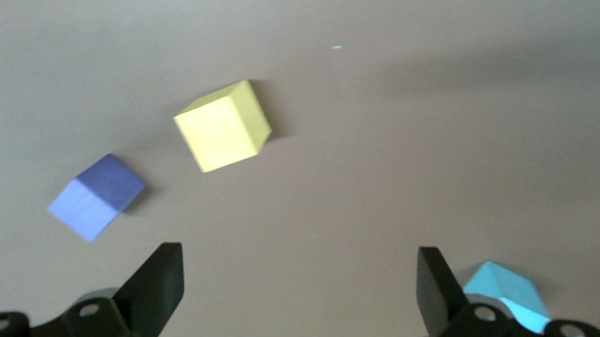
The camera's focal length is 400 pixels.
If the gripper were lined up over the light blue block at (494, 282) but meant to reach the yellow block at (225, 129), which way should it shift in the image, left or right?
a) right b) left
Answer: b)
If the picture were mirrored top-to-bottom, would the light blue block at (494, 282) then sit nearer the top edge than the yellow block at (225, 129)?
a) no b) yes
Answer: b)
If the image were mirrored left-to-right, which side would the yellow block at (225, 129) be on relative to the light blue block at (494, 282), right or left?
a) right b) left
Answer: a)
